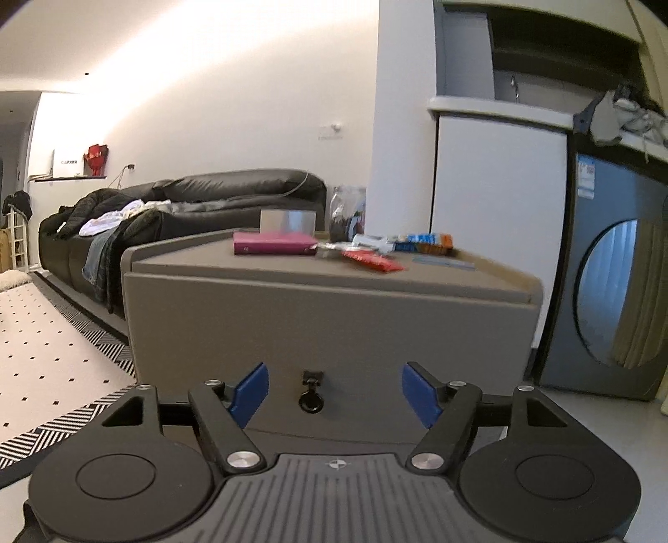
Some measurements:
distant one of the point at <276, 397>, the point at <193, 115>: The point at <193, 115>
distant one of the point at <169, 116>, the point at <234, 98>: The point at <169, 116>
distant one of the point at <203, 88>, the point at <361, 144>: The point at <203, 88>
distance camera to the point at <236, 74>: 1.8m
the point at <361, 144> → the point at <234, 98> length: 1.1m
